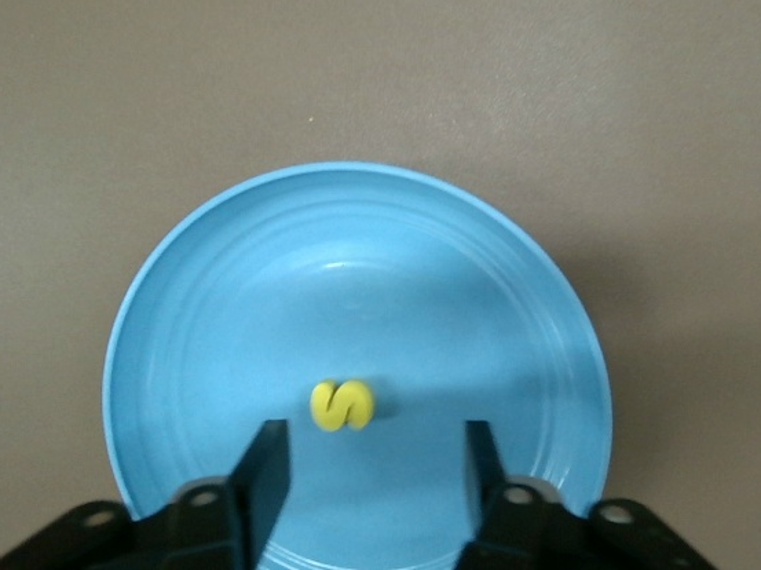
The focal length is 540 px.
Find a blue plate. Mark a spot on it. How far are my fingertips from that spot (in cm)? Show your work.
Where the fingertips would meet: pixel (375, 447), depth ≈ 16.4 cm
Blue plate: pixel (372, 273), depth ≈ 21.8 cm
Ahead = object depth - fingertip depth = 21.8 - 16.4 = 5.4 cm
Right of the fingertips ≈ -0.5 cm
Down from the fingertips ≈ -5.1 cm
Straight-line distance = √(ahead² + right² + down²) = √(5.4² + (-0.5)² + (-5.1)²) = 7.4 cm
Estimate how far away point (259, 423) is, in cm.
22.7
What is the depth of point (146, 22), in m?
0.22
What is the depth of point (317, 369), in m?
0.22
